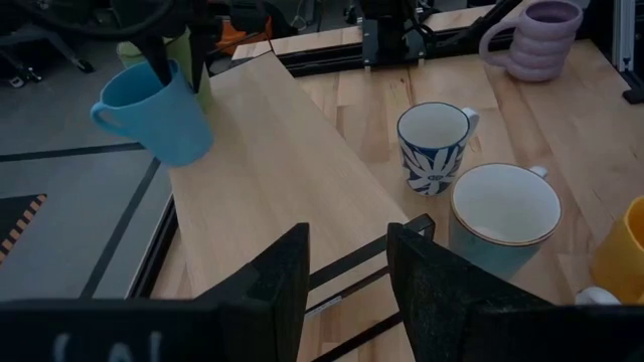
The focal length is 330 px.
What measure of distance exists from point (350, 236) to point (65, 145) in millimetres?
2676

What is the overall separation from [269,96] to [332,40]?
40.7 cm

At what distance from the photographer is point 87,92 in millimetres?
2658

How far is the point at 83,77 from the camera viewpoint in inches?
111.47

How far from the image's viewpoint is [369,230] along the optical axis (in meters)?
0.272

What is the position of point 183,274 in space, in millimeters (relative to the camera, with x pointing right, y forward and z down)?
(-197, 454, 126)

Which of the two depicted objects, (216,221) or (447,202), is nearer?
(216,221)

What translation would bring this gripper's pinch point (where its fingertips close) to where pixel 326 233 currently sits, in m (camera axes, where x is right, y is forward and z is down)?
(-0.008, 0.167, 0.023)

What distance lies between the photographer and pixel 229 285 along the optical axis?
6.5 cm

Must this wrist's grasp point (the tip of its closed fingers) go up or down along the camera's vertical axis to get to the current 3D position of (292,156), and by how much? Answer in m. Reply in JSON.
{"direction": "up", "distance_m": 0.048}

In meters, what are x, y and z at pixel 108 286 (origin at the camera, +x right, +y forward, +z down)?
(-0.967, 1.443, 0.457)

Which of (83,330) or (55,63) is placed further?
(55,63)

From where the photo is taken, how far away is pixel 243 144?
0.374m

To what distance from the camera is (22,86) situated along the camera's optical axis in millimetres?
2945

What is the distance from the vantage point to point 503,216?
0.965 ft

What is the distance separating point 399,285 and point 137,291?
45.4cm

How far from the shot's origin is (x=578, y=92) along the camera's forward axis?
20.66 inches

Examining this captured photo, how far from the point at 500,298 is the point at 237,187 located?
0.968 ft

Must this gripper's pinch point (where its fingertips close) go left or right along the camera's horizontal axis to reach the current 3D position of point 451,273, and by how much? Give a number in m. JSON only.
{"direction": "right", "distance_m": 0.017}

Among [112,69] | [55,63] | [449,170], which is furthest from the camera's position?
[55,63]

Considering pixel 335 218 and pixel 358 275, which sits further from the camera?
pixel 335 218

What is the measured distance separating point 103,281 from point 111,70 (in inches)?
84.32

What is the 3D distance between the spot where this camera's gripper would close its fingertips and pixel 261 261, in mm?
42

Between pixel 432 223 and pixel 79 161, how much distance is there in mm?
2477

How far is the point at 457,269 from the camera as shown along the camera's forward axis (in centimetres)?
7.2

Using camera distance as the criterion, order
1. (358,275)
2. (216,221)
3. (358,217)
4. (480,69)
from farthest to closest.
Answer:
(480,69) → (216,221) → (358,217) → (358,275)

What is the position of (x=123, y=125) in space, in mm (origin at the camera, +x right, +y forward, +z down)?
(-205, 330, -60)
